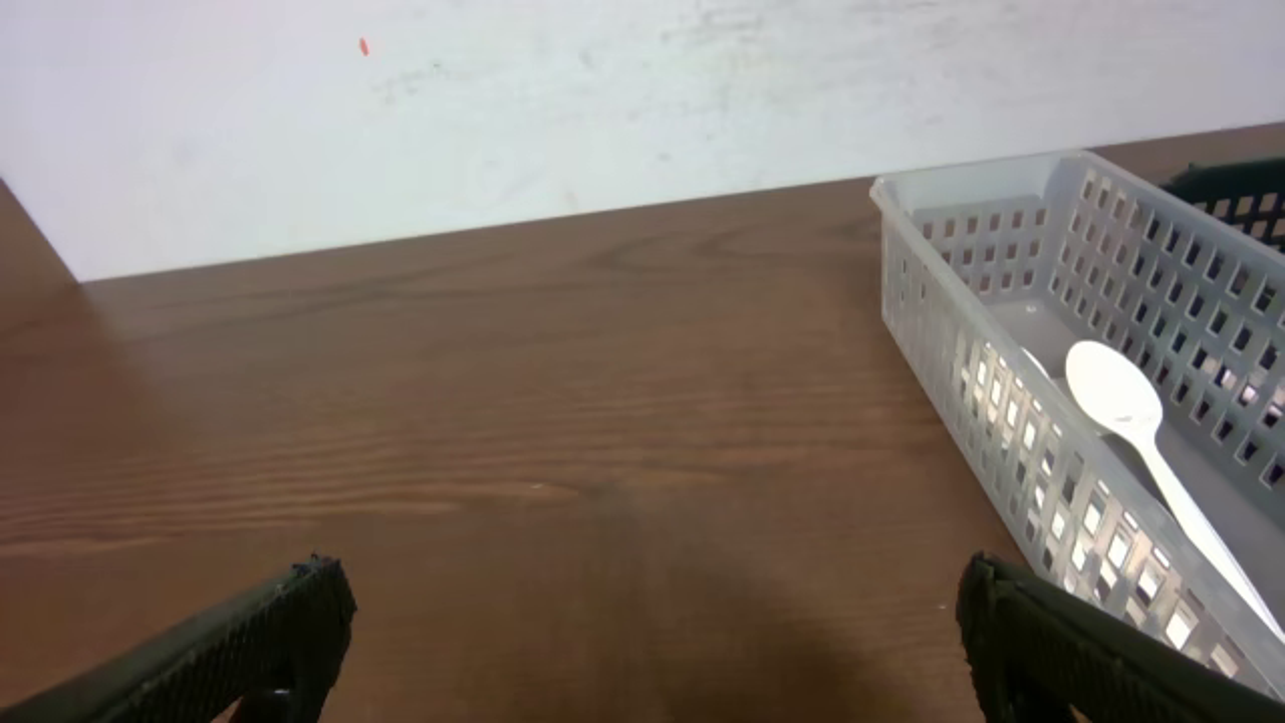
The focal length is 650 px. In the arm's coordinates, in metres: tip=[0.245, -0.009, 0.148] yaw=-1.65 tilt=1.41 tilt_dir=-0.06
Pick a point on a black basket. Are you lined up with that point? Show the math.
Black basket: at (1233, 191)
Going straight down, the gripper lands: below the picture
Offset right in the picture ≈ 0.302 m
Offset up in the picture ≈ 0.275 m
Picture right, in the arm's axes = (cos(yaw), sin(yaw)) = (cos(-1.65), sin(-1.65)) = (-0.079, -0.997)
Picture up, in the arm's axes = (-sin(yaw), cos(yaw)) = (0.997, -0.079)
Move = offset right * picture right + offset up * picture up = 0.302 * (-0.079, -0.997) + 0.275 * (0.997, -0.079) = (0.250, -0.323) m
Goal = tip + move = (0.245, -0.009) + (0.250, -0.323) = (0.495, -0.332) m
Length of the move = sqrt(0.250^2 + (-0.323)^2) = 0.408 m
Lined up (within 0.02 m)? 0.408 >= 0.02, so no
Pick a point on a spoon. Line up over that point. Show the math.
Spoon: at (1113, 390)
Going straight down, the gripper lands: below the picture
Offset right in the picture ≈ 0.215 m
Offset up in the picture ≈ 0.195 m
Picture right, in the arm's axes = (cos(yaw), sin(yaw)) = (cos(-1.65), sin(-1.65)) = (-0.079, -0.997)
Picture up, in the arm's axes = (-sin(yaw), cos(yaw)) = (0.997, -0.079)
Move = offset right * picture right + offset up * picture up = 0.215 * (-0.079, -0.997) + 0.195 * (0.997, -0.079) = (0.177, -0.230) m
Goal = tip + move = (0.245, -0.009) + (0.177, -0.230) = (0.422, -0.239) m
Length of the move = sqrt(0.177^2 + (-0.230)^2) = 0.290 m
Already lined up (within 0.02 m)? 0.290 >= 0.02, so no
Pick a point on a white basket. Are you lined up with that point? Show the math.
White basket: at (1047, 254)
Going straight down, the gripper lands: below the picture
Offset right in the picture ≈ 0.229 m
Offset up in the picture ≈ 0.301 m
Picture right, in the arm's axes = (cos(yaw), sin(yaw)) = (cos(-1.65), sin(-1.65)) = (-0.079, -0.997)
Picture up, in the arm's axes = (-sin(yaw), cos(yaw)) = (0.997, -0.079)
Move = offset right * picture right + offset up * picture up = 0.229 * (-0.079, -0.997) + 0.301 * (0.997, -0.079) = (0.282, -0.252) m
Goal = tip + move = (0.245, -0.009) + (0.282, -0.252) = (0.527, -0.261) m
Length of the move = sqrt(0.282^2 + (-0.252)^2) = 0.378 m
Lined up (within 0.02 m)? 0.378 >= 0.02, so no
